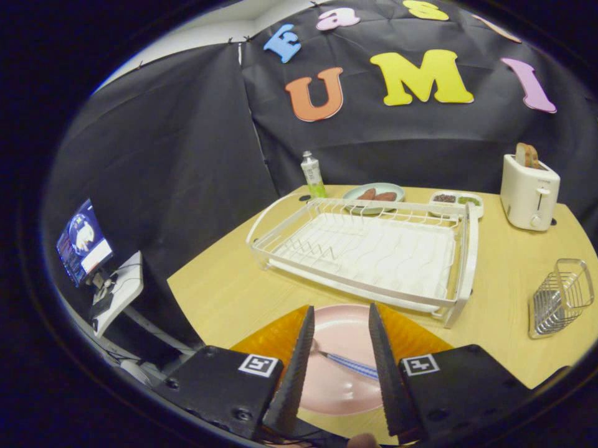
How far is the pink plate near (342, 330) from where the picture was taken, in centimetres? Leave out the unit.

23.1

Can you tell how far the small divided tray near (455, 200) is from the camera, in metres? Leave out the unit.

0.431

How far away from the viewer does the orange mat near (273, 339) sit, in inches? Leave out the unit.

3.7

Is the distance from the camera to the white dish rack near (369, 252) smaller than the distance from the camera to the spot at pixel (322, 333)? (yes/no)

no

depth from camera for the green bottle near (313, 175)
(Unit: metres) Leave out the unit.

0.640

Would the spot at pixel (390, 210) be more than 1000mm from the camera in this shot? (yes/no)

no

